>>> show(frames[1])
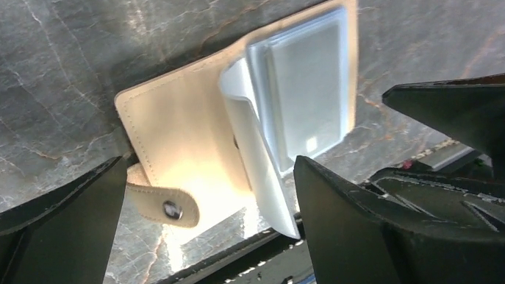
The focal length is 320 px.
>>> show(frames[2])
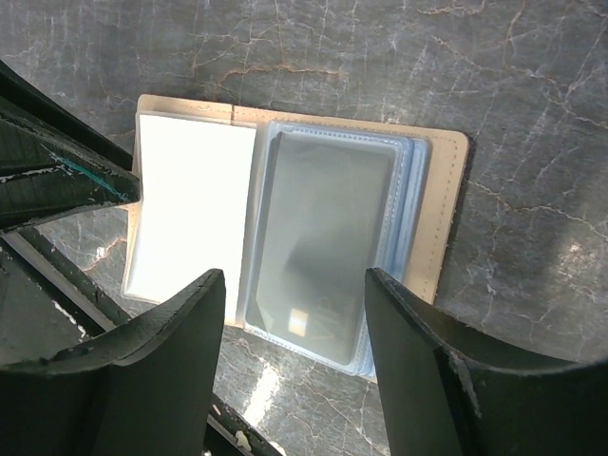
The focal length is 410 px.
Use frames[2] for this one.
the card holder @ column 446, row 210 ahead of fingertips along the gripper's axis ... 18 mm
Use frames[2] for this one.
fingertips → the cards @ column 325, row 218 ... 27 mm
